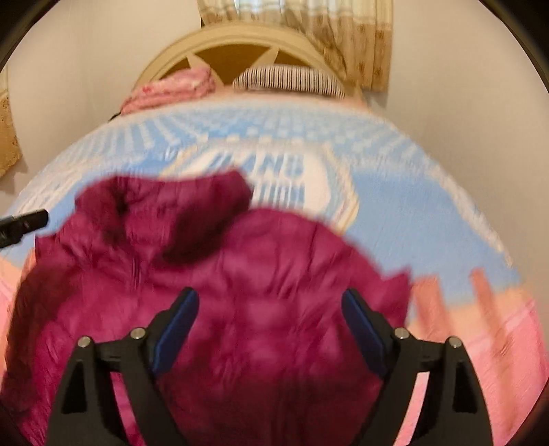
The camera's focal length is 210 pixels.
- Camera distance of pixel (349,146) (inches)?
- Around 17.7 inches.
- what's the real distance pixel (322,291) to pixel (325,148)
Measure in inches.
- Around 14.5 inches.
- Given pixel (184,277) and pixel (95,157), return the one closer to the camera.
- Pixel (184,277).
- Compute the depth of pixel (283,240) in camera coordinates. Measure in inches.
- Around 7.8 inches.
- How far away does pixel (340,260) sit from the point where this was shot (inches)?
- Around 7.3 inches.
